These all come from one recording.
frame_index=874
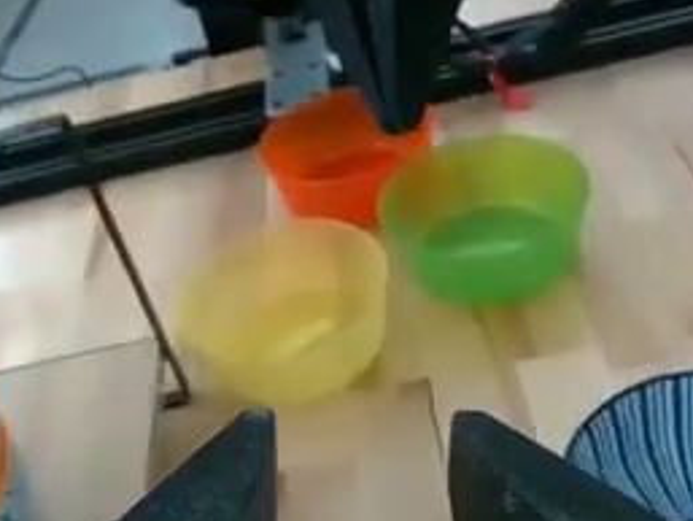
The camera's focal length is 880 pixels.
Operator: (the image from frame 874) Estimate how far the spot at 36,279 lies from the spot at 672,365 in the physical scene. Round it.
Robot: 42 cm
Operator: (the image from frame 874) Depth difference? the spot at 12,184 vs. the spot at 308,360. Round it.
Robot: 25 cm
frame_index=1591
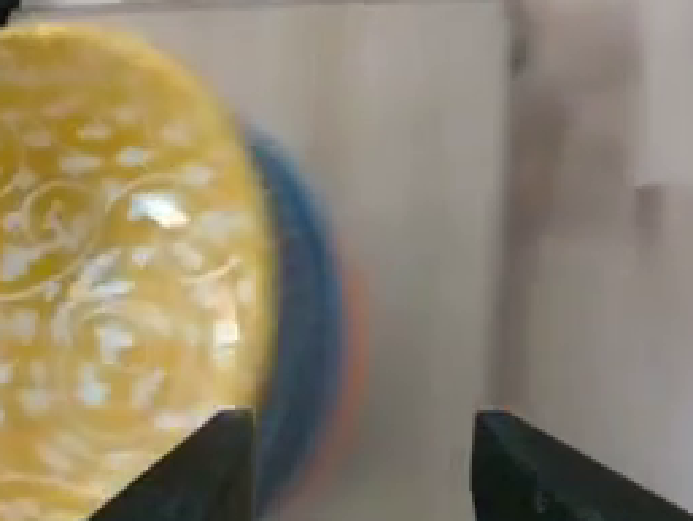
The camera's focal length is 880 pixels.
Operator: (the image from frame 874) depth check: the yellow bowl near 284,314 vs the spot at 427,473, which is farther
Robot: the yellow bowl near 284,314
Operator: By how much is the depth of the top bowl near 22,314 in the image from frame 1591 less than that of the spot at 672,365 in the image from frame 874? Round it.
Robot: 26 cm
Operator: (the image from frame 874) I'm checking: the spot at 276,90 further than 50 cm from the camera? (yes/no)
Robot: yes
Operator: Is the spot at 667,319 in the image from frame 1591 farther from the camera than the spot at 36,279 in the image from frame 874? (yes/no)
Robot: no
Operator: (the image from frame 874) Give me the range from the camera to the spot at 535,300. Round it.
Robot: 50 cm
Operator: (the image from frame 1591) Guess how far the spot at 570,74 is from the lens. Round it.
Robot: 34 cm
